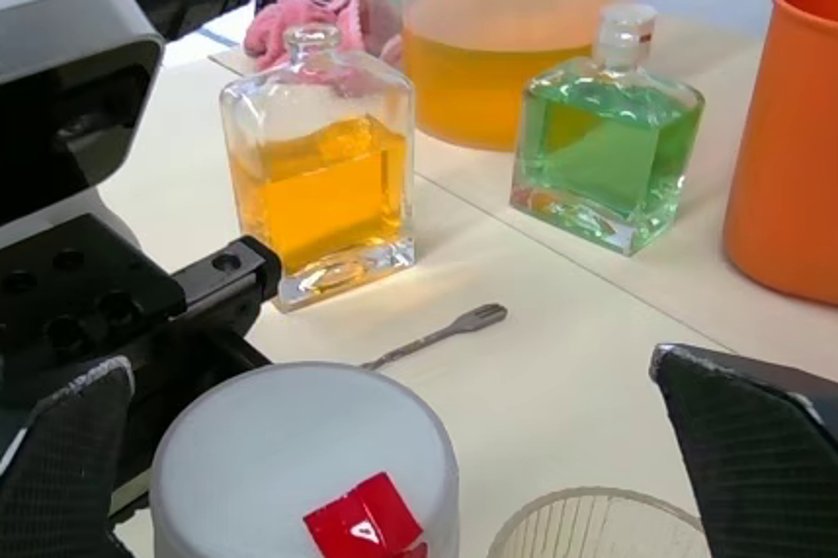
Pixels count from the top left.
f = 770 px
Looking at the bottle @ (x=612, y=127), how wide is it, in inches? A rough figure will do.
4 in
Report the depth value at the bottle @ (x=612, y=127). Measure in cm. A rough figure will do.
42 cm
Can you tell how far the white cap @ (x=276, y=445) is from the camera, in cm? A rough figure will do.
10 cm
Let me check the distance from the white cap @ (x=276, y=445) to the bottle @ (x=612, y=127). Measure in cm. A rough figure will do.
38 cm
